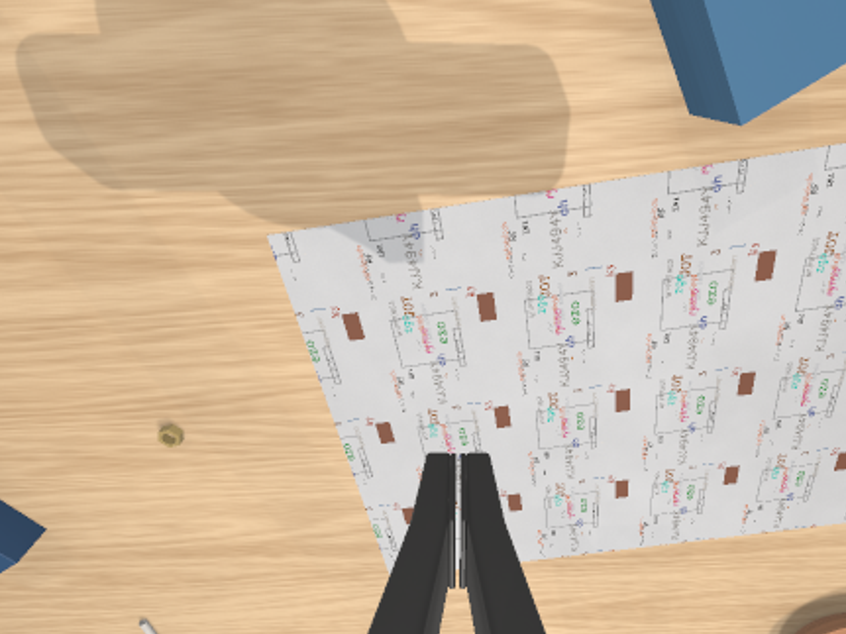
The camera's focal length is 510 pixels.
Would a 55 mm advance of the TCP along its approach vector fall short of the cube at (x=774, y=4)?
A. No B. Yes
B.
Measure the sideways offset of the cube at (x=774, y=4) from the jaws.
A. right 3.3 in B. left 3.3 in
A.
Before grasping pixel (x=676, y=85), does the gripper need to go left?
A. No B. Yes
A.
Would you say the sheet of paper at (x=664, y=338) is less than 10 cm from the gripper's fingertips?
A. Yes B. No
B.
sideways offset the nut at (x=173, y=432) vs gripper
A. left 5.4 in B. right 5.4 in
A.
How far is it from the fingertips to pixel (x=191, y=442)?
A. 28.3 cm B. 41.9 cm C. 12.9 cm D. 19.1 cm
D.
